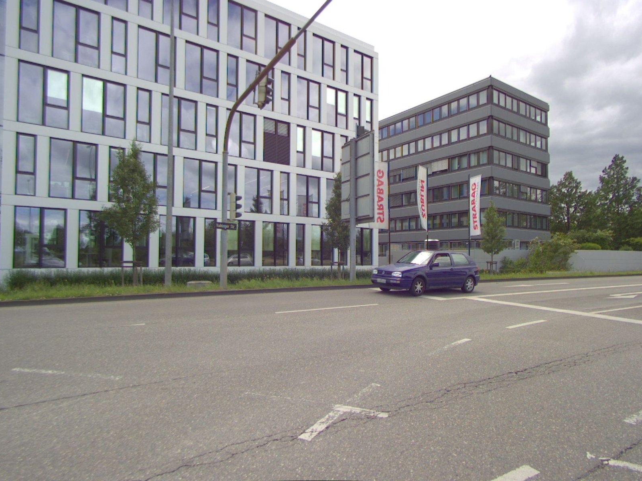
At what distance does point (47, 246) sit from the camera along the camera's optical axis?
20313 mm

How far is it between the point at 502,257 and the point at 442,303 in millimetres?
28212

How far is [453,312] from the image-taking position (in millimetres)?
8799

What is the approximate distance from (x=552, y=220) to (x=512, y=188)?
2732 cm

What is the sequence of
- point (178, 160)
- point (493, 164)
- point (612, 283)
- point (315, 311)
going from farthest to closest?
point (493, 164) → point (178, 160) → point (612, 283) → point (315, 311)

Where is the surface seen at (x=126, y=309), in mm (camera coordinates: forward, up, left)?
(8427, -1421, 4151)

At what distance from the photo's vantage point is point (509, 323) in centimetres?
772

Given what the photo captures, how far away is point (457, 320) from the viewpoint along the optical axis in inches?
307

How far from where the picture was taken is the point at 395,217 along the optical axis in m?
56.6

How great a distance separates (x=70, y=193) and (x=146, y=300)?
14.8 meters

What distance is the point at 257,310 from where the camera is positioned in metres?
8.71

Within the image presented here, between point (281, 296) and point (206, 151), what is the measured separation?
16.9 m

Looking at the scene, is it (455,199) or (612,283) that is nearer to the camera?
(612,283)

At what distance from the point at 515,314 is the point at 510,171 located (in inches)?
1705

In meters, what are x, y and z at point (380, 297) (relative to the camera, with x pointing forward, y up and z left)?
(11.00, -1.52, -1.65)

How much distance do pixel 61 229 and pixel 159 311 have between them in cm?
1582

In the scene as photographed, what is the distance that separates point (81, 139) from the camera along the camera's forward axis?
69.8ft

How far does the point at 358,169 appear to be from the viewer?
1603 cm

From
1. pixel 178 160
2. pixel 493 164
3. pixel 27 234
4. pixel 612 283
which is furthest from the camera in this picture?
pixel 493 164

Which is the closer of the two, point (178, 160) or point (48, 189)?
point (48, 189)

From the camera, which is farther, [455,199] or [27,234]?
[455,199]

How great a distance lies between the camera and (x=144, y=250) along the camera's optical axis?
2810cm

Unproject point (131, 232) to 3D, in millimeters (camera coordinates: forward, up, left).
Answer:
(17585, 333, 8424)
